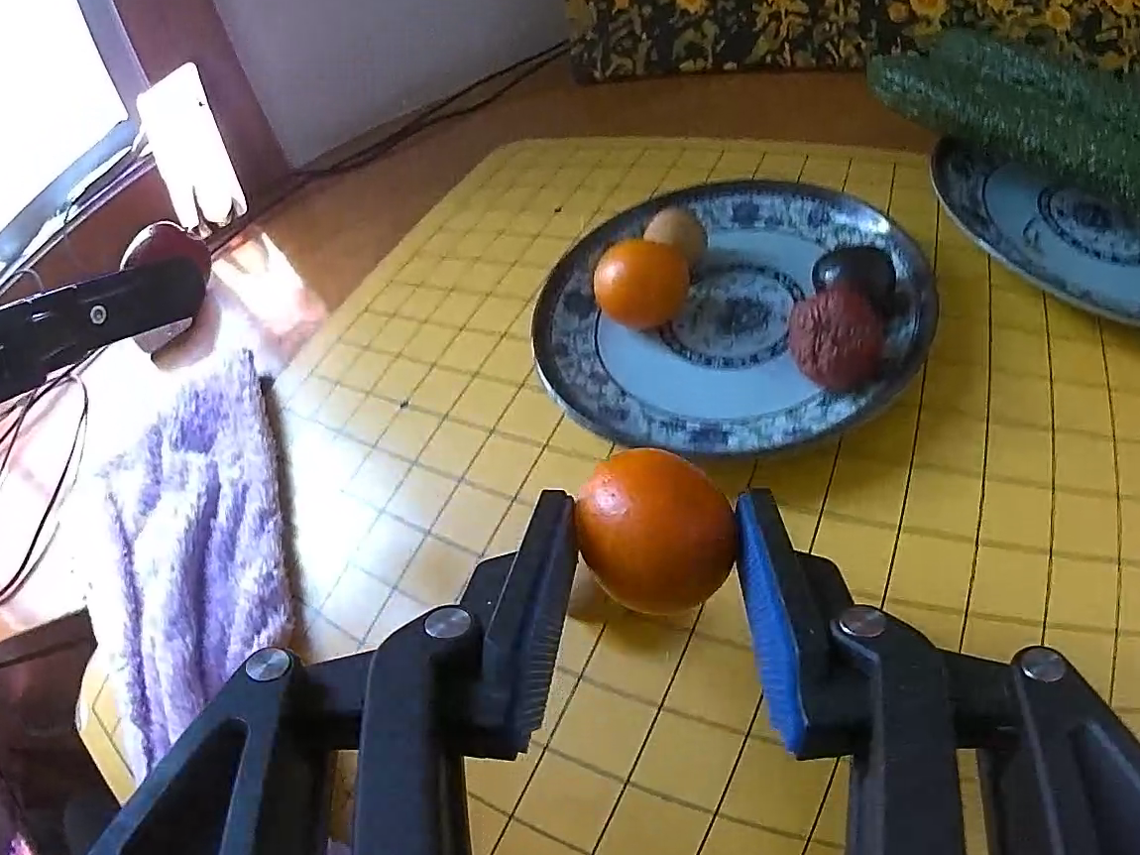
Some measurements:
Q1. Out of the wrinkled red fruit located at (x=837, y=334) and the fruit plate located at (x=716, y=384), which is the smaller object in actual size?
A1. wrinkled red fruit

Q2. For horizontal centring in the photo, must the wrinkled red fruit located at (x=837, y=334) travel left or right?
A2. left

Q3. Which way along the image's horizontal axis does the wrinkled red fruit located at (x=837, y=334) need to go to meet the orange fruit located at (x=655, y=532)? Reply with left or right.
A3. left

Q4. Is the orange fruit located at (x=655, y=532) too wide for the jaws at an opening of 0.08 m? (Y/N)
A4. N.

Q5. Which way in the image, up or down, should the robot move the orange fruit located at (x=655, y=532) to put it at the fruit plate located at (x=716, y=384)?
A5. up

Q6. For reaching the wrinkled red fruit located at (x=837, y=334), does the orange fruit located at (x=655, y=532) go up or down in the picture?
A6. up

Q7. Does the wrinkled red fruit located at (x=837, y=334) have to move farther from or closer to the camera to get to the orange fruit located at (x=655, y=532)?
A7. closer

